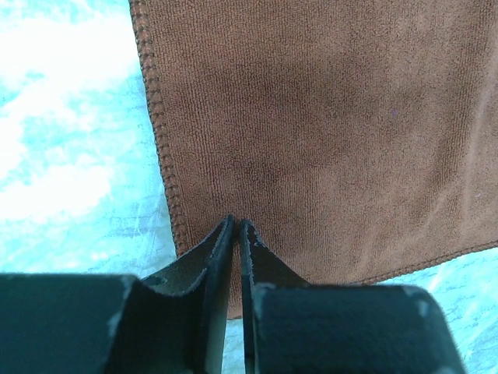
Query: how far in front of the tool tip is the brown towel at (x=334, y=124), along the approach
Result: 3.9 cm more.
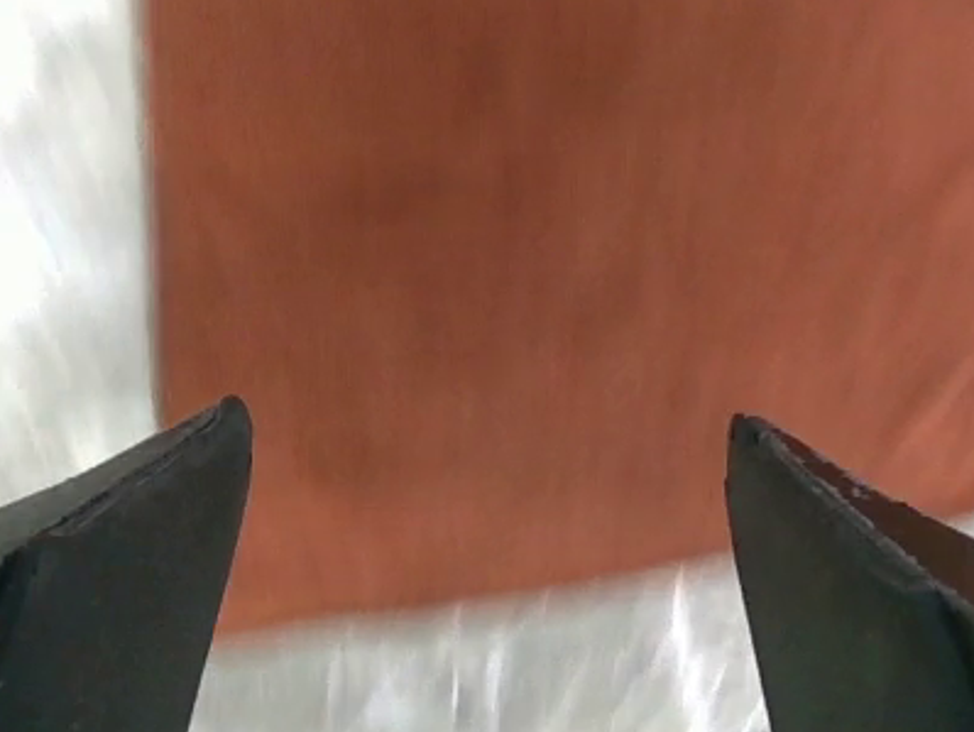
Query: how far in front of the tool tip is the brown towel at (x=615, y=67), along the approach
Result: 13.7 cm more.
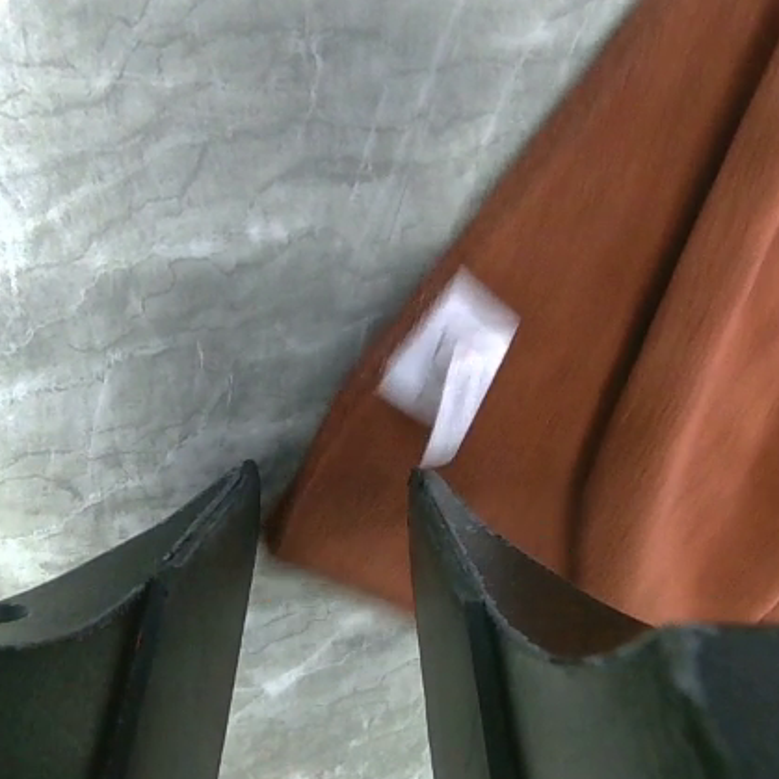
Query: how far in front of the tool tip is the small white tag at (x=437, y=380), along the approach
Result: 1.5 cm more.
